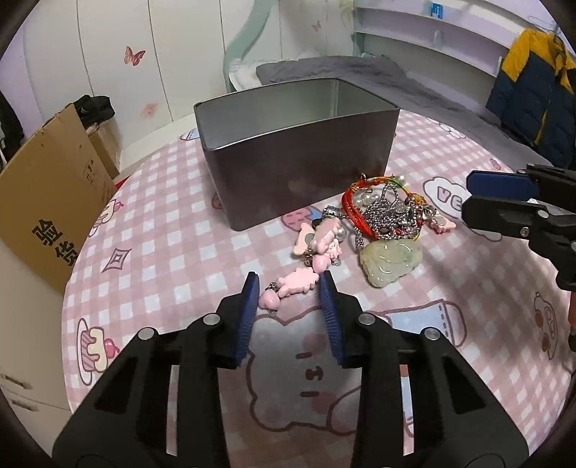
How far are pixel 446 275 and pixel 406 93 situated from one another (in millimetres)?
1153

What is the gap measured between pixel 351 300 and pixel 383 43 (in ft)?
6.52

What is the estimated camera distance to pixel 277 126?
0.21 meters

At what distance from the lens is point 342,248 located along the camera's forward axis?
14.2 centimetres

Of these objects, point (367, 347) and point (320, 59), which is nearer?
point (367, 347)

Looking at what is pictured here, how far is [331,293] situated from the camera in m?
0.10

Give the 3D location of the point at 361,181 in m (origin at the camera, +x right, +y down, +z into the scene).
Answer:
(0.057, -0.032, 0.167)

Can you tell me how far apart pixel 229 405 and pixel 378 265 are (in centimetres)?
11.7

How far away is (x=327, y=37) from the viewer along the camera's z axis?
1.23m

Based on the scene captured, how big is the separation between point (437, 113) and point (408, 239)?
97.9 cm

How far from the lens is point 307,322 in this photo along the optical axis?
0.11m

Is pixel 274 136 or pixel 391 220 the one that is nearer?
pixel 274 136

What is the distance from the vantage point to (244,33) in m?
0.94

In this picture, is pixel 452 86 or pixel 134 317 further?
pixel 452 86

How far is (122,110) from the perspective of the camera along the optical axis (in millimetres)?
841

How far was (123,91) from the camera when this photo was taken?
0.78 metres

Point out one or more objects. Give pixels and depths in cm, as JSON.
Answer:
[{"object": "desk", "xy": [173, 230], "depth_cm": 15.7}, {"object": "pale green pendant", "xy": [391, 261], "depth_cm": 12.7}, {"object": "open metal tin", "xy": [299, 158], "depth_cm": 13.2}, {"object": "pink charm", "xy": [293, 283], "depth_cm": 12.4}]

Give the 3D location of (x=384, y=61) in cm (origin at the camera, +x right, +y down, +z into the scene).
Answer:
(68.7, -116.6, 119.3)
